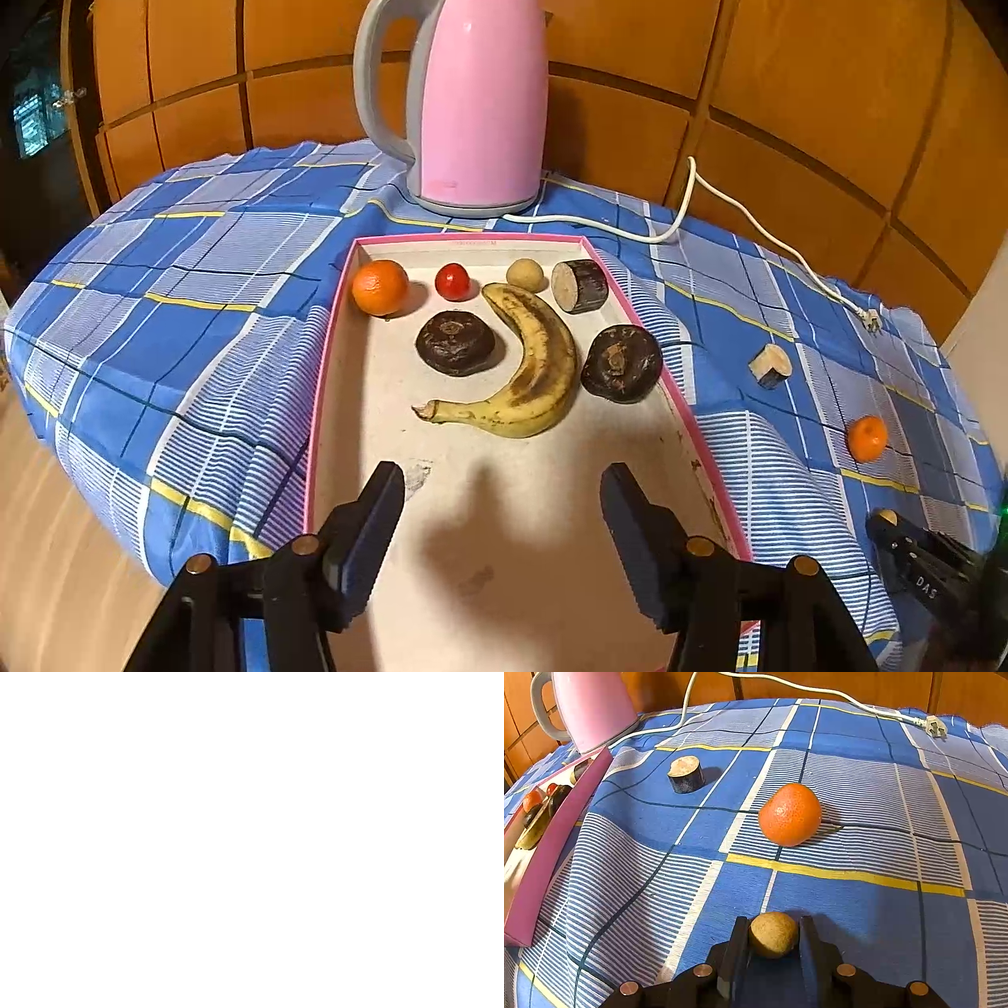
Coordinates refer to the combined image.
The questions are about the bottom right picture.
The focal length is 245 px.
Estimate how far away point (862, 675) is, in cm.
32.9
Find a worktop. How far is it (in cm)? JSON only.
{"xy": [878, 819], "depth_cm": 17.4}
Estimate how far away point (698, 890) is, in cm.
14.4
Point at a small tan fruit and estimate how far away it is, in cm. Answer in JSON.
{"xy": [773, 934], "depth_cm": 10.4}
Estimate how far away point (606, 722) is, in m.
0.32
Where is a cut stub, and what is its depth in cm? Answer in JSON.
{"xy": [686, 775], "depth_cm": 20.0}
